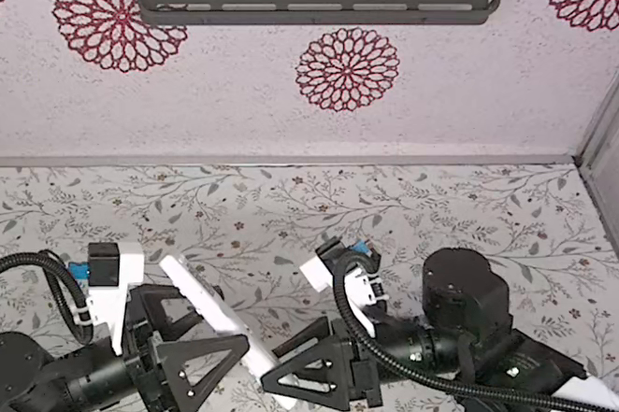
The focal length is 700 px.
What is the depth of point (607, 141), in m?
1.217
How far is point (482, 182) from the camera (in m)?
1.213
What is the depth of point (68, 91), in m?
1.159
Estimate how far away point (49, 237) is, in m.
1.132
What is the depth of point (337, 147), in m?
1.272
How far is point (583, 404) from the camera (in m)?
0.526
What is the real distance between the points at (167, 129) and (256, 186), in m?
0.189
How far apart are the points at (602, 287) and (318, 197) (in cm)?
46.2
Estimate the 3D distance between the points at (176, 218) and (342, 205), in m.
0.281
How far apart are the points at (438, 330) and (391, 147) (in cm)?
71.9
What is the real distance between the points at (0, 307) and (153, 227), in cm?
27.0
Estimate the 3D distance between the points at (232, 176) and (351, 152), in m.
0.228
